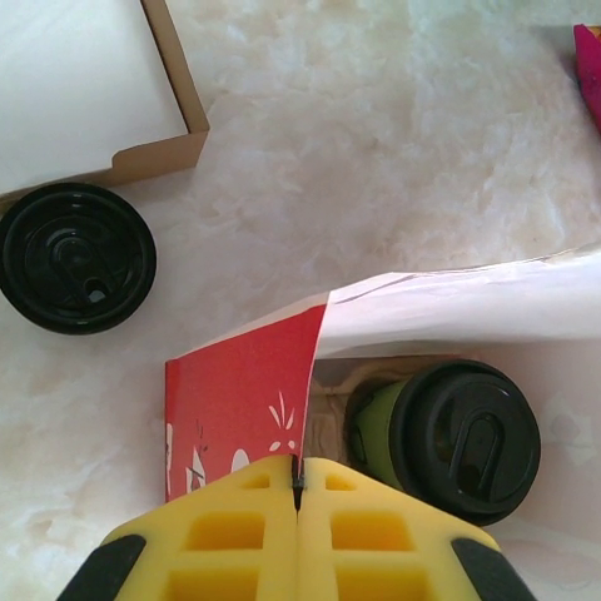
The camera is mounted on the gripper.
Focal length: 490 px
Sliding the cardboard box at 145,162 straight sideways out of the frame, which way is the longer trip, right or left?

Right

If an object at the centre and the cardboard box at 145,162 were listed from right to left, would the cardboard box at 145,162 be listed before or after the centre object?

After

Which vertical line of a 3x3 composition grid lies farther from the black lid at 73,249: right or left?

Right

